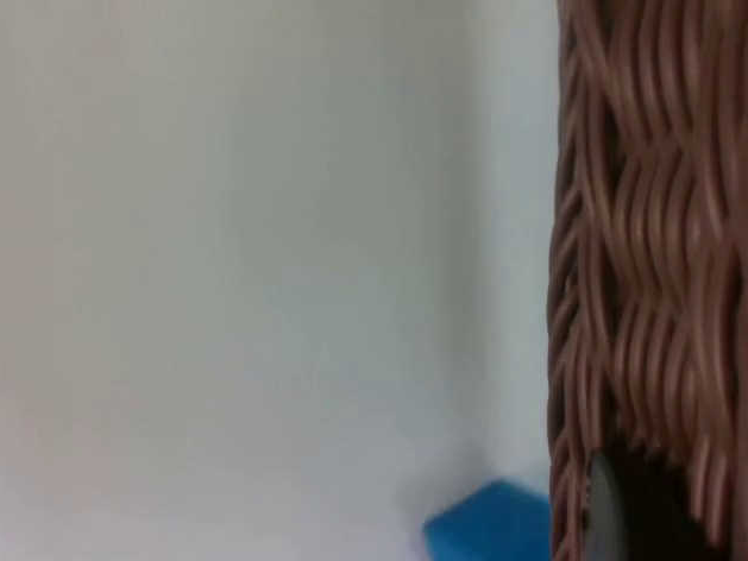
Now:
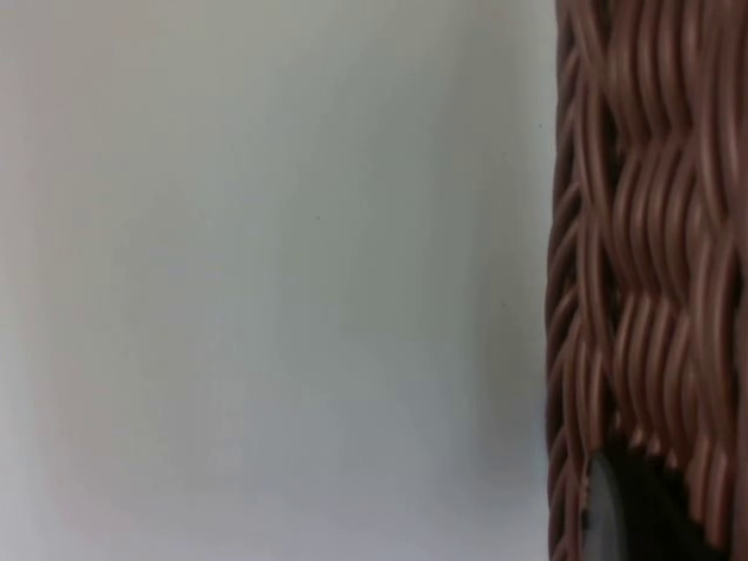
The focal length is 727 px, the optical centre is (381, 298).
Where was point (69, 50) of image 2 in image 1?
out of view
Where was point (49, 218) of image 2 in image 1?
out of view
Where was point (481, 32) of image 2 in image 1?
[261, 175]
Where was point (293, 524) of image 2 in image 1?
out of view
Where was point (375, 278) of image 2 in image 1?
[183, 479]
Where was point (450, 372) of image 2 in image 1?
[291, 545]
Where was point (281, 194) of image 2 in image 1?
[46, 428]
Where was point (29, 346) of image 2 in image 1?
out of view
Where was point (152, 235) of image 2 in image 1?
out of view
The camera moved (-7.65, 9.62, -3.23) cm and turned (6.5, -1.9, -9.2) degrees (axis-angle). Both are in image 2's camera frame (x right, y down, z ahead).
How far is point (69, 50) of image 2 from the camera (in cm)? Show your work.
Match in image 1: out of view, so can't triangulate
Estimated depth ≈ 25.1 cm
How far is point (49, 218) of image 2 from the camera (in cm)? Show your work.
Match in image 1: out of view, so can't triangulate
Estimated depth ≈ 24.9 cm
